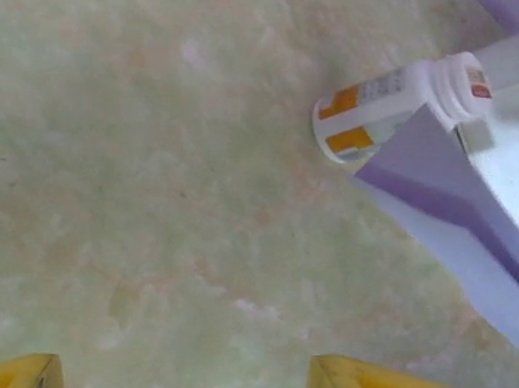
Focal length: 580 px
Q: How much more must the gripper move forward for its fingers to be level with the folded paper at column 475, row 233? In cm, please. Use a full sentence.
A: Along the gripper's pointing direction, the folded paper at column 475, row 233 lies ahead of the fingertips by 14.5 cm.
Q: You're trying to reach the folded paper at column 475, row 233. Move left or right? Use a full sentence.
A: To line up with the folded paper at column 475, row 233, the gripper must shift right.
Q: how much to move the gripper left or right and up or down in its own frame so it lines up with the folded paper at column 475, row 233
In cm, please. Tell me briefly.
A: Move 12.9 cm right and 8.0 cm down.
